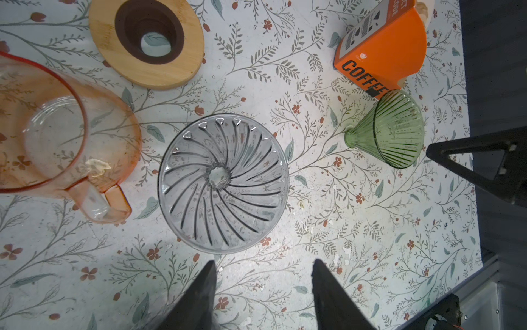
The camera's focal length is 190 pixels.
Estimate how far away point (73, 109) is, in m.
0.183
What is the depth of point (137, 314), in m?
0.203
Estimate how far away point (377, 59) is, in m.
0.259
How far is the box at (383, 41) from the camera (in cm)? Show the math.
True size ≈ 9.9 cm
Opposite edges: (362, 20), (414, 73)
Apparent size = √((414 − 362)² + (73 − 20)²) = 74 px
Distance = focal length × true size ÷ apparent size = 190 × 9.9 ÷ 74 = 25.4 cm
